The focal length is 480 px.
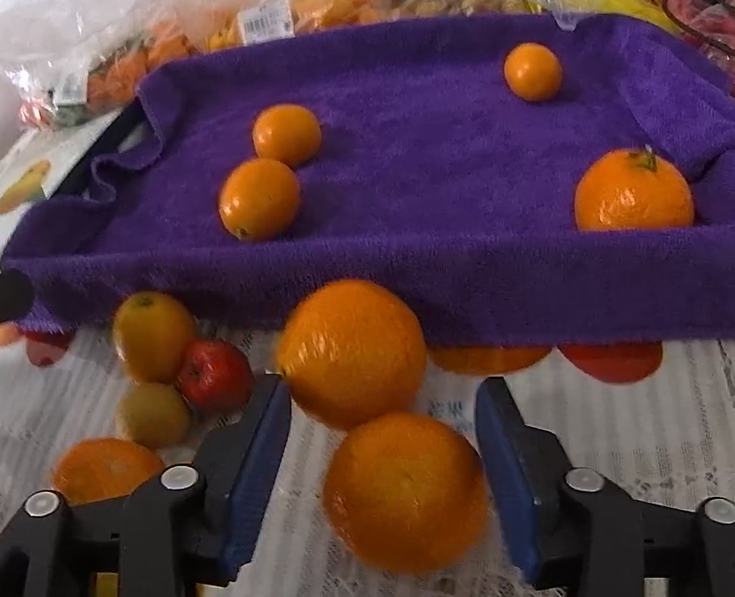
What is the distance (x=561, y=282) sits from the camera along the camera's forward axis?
0.437 feet

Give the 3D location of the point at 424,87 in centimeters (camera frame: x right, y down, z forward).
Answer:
(3.4, -12.6, 26.4)

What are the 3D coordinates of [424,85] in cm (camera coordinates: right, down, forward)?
(3.4, -12.9, 26.7)

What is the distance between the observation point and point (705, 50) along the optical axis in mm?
216

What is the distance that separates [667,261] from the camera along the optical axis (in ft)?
0.40

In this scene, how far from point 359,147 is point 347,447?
167 mm

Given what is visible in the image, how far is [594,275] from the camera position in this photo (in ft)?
0.42

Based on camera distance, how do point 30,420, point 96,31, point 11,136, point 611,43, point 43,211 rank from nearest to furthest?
point 30,420 → point 43,211 → point 611,43 → point 96,31 → point 11,136

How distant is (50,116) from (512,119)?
0.40m

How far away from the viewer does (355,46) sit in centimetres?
27.8

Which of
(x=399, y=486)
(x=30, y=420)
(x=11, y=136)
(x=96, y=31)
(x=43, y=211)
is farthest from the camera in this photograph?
(x=11, y=136)

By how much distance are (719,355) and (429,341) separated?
103 mm

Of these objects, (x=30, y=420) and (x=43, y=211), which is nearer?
(x=30, y=420)

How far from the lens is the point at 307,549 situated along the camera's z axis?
0.406ft

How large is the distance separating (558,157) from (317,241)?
127 millimetres

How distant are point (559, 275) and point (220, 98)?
26.9 centimetres

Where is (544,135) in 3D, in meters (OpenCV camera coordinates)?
(0.087, -0.080, 0.215)

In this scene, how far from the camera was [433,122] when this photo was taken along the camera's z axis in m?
0.24

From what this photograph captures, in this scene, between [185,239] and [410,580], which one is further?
[185,239]

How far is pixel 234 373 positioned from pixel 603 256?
118 millimetres

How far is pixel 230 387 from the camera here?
0.15 meters

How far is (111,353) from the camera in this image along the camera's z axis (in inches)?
7.27

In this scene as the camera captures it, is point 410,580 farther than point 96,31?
No
